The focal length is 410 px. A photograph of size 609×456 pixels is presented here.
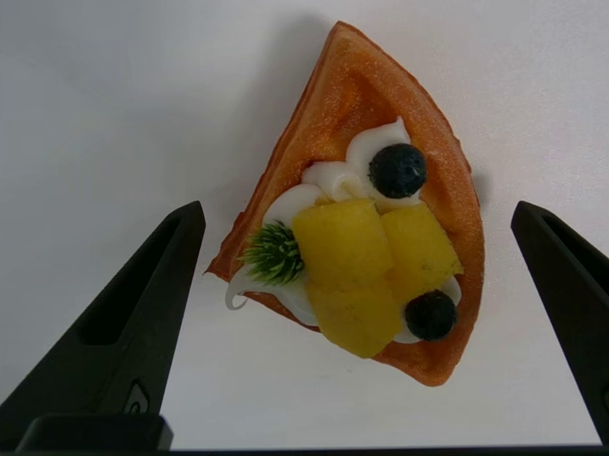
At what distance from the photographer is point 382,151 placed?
0.298ft

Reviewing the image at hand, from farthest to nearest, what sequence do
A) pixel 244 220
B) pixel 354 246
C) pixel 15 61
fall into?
pixel 15 61, pixel 244 220, pixel 354 246

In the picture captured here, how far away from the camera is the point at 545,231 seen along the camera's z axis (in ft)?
0.330

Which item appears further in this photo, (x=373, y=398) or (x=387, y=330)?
(x=373, y=398)

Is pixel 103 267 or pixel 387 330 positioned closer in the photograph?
pixel 387 330

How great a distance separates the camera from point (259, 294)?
0.400 feet

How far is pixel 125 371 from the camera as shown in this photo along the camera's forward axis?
74mm

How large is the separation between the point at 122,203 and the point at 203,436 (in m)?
0.117

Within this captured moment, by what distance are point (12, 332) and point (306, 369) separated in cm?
12.9

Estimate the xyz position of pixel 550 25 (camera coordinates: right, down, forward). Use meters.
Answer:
(0.075, -0.062, 0.118)

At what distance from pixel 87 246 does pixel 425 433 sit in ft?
0.540

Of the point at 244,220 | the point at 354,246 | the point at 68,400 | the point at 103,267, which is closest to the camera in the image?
the point at 68,400

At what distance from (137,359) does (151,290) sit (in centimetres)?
1.4

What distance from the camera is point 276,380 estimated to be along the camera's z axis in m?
0.179

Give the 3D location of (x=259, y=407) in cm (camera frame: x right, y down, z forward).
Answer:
(-2.0, 8.2, 18.5)

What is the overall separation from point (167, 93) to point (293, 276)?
0.080 metres

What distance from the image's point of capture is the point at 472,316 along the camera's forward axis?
11.6cm

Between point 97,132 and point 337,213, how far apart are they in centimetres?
10.2

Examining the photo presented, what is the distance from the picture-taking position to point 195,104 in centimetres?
14.0

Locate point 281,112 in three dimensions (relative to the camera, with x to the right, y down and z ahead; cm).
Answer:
(-0.7, -3.8, 13.7)

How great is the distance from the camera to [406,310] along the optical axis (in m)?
0.102

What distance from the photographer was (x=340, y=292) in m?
0.094

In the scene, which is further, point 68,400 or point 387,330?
point 387,330
